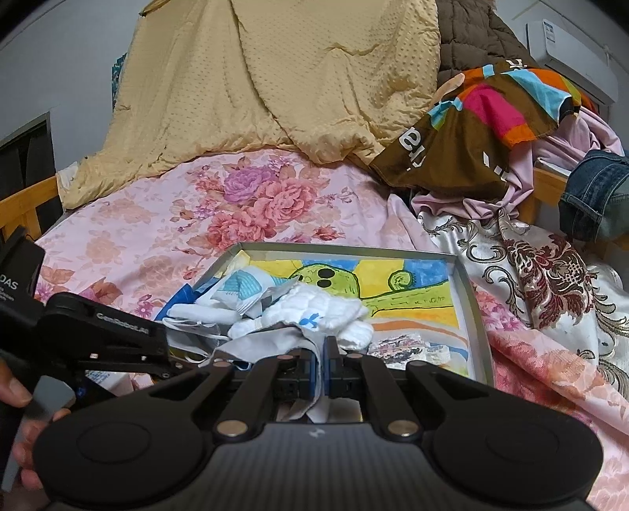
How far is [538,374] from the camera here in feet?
0.675

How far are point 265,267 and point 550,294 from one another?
16.13 inches

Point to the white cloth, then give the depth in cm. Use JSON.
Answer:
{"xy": [322, 311], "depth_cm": 24.3}

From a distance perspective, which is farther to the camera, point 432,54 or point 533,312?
point 432,54

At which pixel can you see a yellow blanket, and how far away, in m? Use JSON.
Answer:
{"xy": [275, 79], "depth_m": 0.771}

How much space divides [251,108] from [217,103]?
109 mm

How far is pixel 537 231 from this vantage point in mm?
365

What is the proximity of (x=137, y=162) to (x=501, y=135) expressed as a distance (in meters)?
0.917

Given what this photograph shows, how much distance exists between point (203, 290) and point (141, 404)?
1.065 ft

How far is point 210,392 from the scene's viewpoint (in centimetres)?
7.0

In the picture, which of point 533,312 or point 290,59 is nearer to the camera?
point 533,312

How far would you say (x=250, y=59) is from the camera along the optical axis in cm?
75.9

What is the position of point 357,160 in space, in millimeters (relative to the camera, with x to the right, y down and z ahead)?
(99, -281, 683)

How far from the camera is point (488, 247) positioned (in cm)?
38.4

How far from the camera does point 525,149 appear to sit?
40.7cm

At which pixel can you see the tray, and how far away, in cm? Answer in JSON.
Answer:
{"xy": [419, 298], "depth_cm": 37.1}

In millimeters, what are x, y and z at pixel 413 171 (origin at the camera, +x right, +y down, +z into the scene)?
(214, -228, 601)

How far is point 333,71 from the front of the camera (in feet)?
2.642

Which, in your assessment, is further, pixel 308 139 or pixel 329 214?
pixel 308 139

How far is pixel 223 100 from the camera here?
2.470ft
